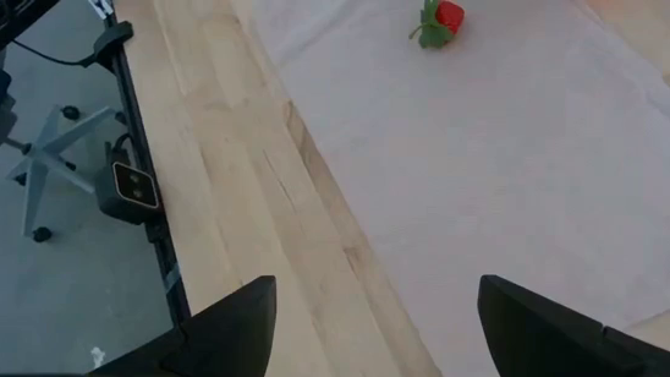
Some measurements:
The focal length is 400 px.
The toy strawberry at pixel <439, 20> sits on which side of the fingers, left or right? The answer is right.
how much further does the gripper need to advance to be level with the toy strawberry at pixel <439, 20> Roughly 10.0in.
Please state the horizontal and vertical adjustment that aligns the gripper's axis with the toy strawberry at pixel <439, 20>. Move 2.5in right and 3.8in up.
